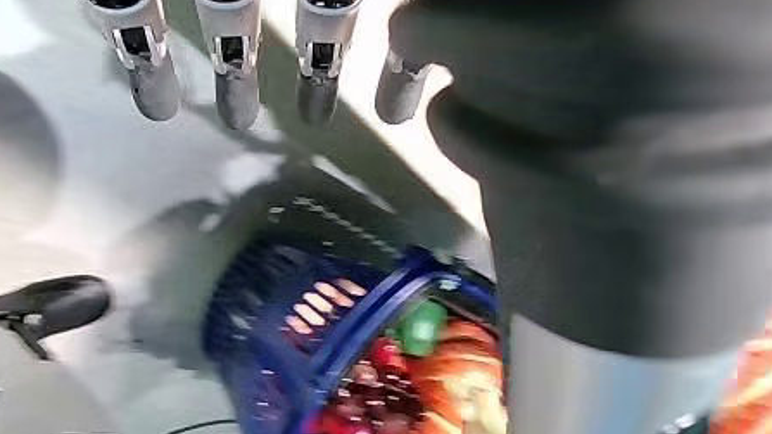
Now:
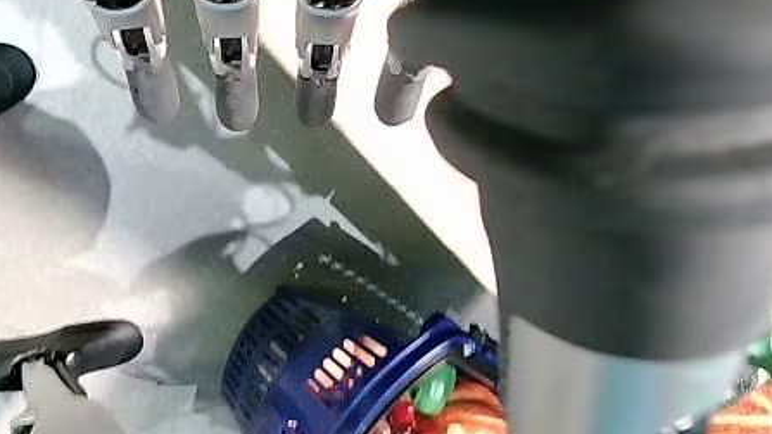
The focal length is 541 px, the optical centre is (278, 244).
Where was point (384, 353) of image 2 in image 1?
[362, 293]
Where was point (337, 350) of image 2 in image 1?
[311, 293]
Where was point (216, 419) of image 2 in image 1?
[194, 374]
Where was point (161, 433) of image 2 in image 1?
[135, 392]
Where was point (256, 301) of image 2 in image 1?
[233, 249]
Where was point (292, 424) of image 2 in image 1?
[269, 374]
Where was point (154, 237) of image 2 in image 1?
[115, 185]
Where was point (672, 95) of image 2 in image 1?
on the gripper
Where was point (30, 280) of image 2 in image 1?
out of view
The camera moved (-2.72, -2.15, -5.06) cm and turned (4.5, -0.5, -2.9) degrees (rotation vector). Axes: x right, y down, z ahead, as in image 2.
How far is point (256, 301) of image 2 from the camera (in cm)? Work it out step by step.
In image 1: (233, 249)
Lens distortion: small
Without the rotation = (233, 249) rotated by (-4.5, 0.5, 2.9) degrees = (236, 289)
Parallax in x = 236 − 256 = -20 px
Pixels from centre = 236 − 278 = -42 px
Depth = (focal length × move right − pixels from centre × move ahead) ÷ parallax = (541 × (-2.72) − (-42) × (-5.06)) ÷ (-20) = (-1471.52 − 212.52) ÷ (-20) = -1684.04 ÷ (-20) = 84.2 cm
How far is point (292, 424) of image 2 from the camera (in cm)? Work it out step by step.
In image 1: (269, 374)
Lens distortion: small
Without the rotation = (269, 374) rotated by (-4.5, 0.5, 2.9) degrees = (266, 419)
Parallax in x = 266 − 292 = -26 px
Pixels from centre = 266 − 278 = -12 px
Depth = (focal length × move right − pixels from centre × move ahead) ÷ parallax = (541 × (-2.72) − (-12) × (-5.06)) ÷ (-26) = (-1471.52 − 60.72) ÷ (-26) = -1532.24 ÷ (-26) = 58.9 cm
